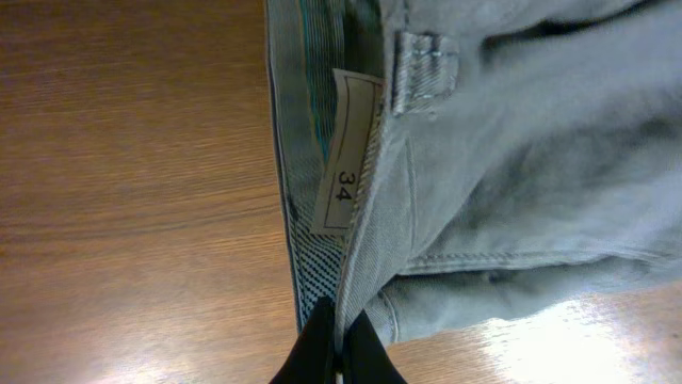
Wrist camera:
Question: For this image, determine the depth of the spot at pixel (406, 356). Use a full sentence.
Answer: Looking through the camera, the spot at pixel (406, 356) is about 11.1 in away.

Question: Let me know the depth of the spot at pixel (664, 29). Use a full sentence.
Answer: The depth at the spot at pixel (664, 29) is 9.4 in.

Question: If you measured straight from the spot at pixel (664, 29) to the spot at pixel (406, 356) with a ruler, what would you get? Use a full sentence.
Answer: As the crow flies, the spot at pixel (664, 29) to the spot at pixel (406, 356) is 12.0 in.

Question: what depth is the spot at pixel (119, 216) at
Use a full sentence.
Answer: Seen from the camera, the spot at pixel (119, 216) lies at a depth of 9.6 in.

